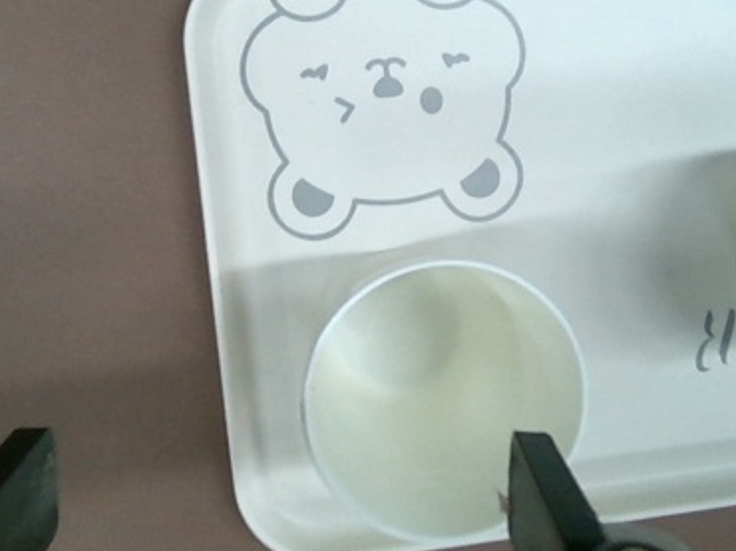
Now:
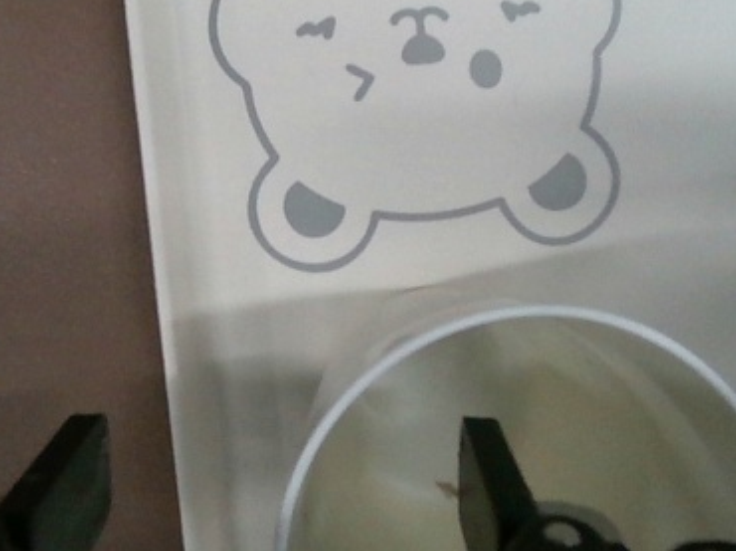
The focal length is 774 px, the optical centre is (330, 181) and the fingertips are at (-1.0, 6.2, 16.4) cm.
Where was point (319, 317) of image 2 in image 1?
[316, 270]
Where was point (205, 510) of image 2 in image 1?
[239, 400]
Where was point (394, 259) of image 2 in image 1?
[368, 231]
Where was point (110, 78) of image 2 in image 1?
[171, 106]
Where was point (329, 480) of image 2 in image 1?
[326, 376]
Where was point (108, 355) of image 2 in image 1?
[172, 296]
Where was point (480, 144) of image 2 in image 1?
[427, 152]
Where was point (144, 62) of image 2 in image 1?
[198, 96]
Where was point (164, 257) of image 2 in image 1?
[213, 231]
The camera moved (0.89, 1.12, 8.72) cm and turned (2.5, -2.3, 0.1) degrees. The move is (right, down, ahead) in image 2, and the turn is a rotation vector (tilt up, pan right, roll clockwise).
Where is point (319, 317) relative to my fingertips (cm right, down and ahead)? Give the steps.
Same point in image 1: (316, 270)
Lens distortion: small
With the camera's turn undone = (316, 270) rotated by (-2.5, 2.3, -0.1) degrees = (347, 304)
Parallax in x = 347 - 319 = 28 px
Pixels from centre = 347 - 330 = 17 px
Depth = (focal length * move right - pixels from centre * move ahead) / parallax = (774 * 0.89 - 17 * 8.72) / 28 = (688.86 - 148.24) / 28 = 540.62 / 28 = 19.3 cm
Right of the camera = (x - centre x) * depth / focal length = (319 - 330) * 19.3 / 774 = -0.3 cm
Down from the camera = (y - centre y) * depth / focal length = (317 - 181) * 19.3 / 774 = 3.4 cm
Offset = (right, down, depth) - fingertips = (-0.3, 3.4, 19.3) - (-1.0, 6.2, 16.4) = (0.7, -2.8, 2.9) cm
Is that point where the fingertips would close? no
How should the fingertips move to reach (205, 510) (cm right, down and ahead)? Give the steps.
Same point in image 1: (239, 400)
Lens distortion: small
With the camera's turn undone = (239, 400) rotated by (-2.5, 2.3, -0.1) degrees = (270, 436)
Parallax in y = 436 - 510 = -74 px
Pixels from centre = 436 - 181 = 255 px
Depth = (focal length * move down - pixels from centre * move ahead) / parallax = (774 * 1.12 - 255 * 8.72) / (-74) = (866.88 - 2223.6) / (-74) = -1356.72 / (-74) = 18.3 cm
Right of the camera = (x - centre x) * depth / focal length = (205 - 330) * 18.3 / 774 = -3.0 cm
Down from the camera = (y - centre y) * depth / focal length = (510 - 181) * 18.3 / 774 = 7.8 cm
Offset = (right, down, depth) - fingertips = (-3.0, 7.8, 18.3) - (-1.0, 6.2, 16.4) = (-2.0, 1.6, 1.9) cm
Is that point where the fingertips would close? no
